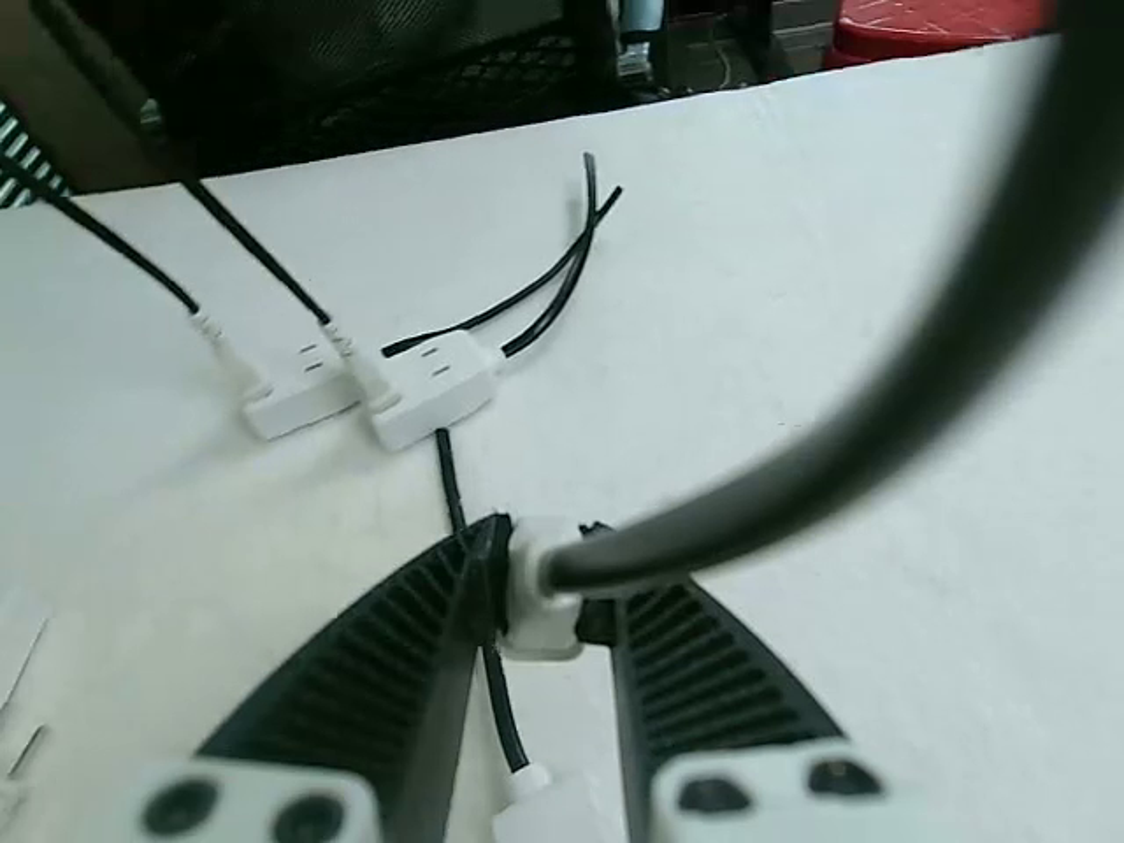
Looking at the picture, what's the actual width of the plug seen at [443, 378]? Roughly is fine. roughly 3 cm
